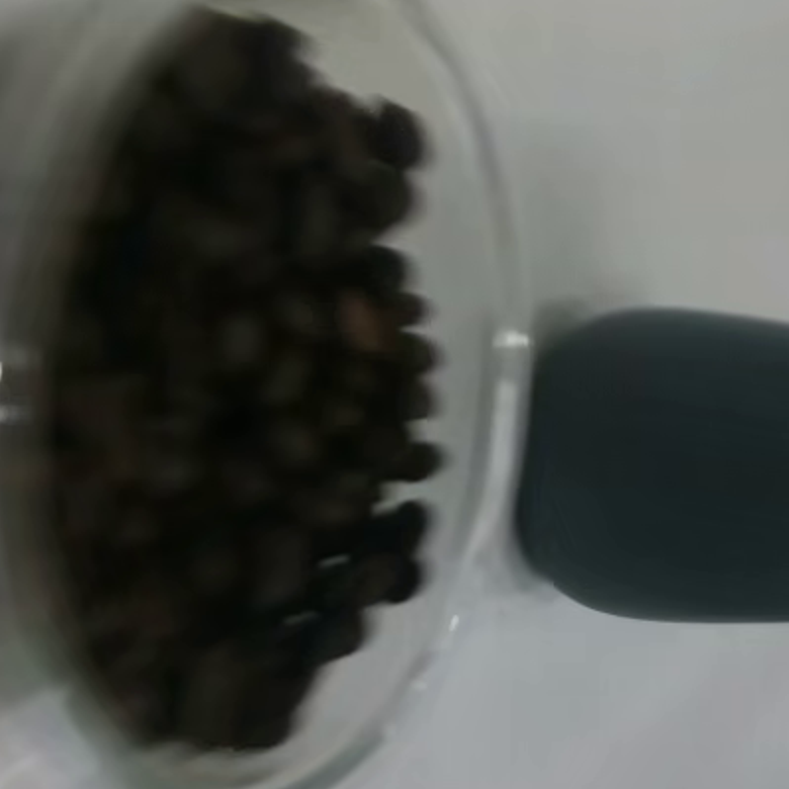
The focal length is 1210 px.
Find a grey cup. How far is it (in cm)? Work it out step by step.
Pixel: (683, 465)
Edges: (669, 619), (683, 311)
Apparent size = √((683 − 669)² + (619 − 311)²) = 308 px
Real size ≈ 9.0 cm
Distance from the camera = focal length × real size ÷ apparent size = 1210 × 9.0 ÷ 308 = 35.4 cm
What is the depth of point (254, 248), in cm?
12.7
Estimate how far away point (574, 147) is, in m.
0.380
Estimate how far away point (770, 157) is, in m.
0.592
